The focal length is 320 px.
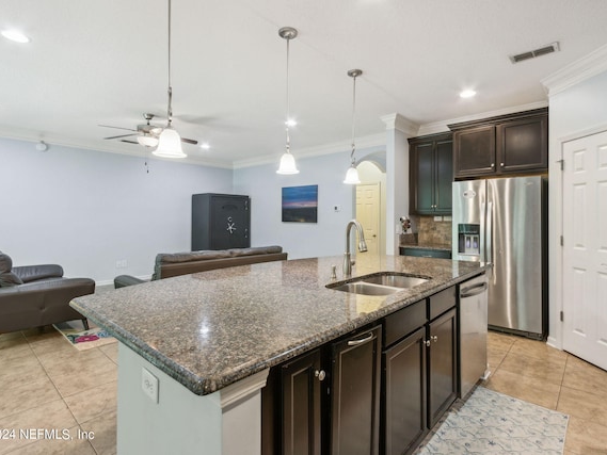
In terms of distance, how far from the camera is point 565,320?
9.77ft

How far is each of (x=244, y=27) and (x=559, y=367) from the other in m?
3.77

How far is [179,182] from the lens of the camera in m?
7.08

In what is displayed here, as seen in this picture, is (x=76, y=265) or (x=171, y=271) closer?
(x=171, y=271)

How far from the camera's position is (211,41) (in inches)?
98.6

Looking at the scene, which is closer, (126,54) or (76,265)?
(126,54)

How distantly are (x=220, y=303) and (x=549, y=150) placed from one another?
348 cm

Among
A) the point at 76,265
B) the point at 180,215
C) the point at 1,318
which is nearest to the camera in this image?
the point at 1,318

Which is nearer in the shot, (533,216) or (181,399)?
(181,399)

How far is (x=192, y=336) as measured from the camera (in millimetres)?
1050

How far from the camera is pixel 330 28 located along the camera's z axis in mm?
2296

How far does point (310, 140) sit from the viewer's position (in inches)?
220

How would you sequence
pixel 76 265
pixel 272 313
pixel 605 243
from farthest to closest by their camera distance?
1. pixel 76 265
2. pixel 605 243
3. pixel 272 313

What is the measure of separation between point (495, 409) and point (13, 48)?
4.57 m

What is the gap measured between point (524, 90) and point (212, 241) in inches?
229

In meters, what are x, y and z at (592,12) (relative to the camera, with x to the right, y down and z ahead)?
(1.89, -1.41, 2.02)

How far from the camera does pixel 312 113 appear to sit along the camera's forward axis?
4.17m

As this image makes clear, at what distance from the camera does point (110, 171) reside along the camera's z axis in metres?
6.14

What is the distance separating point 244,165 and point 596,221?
6.51 metres

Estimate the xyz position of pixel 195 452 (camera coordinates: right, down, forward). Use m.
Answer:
(-0.31, 0.65, 0.94)

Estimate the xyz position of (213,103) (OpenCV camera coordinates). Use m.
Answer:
(-1.07, -1.48, 3.91)

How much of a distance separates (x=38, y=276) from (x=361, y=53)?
16.6 ft

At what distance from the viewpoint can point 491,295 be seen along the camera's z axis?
3.60 metres
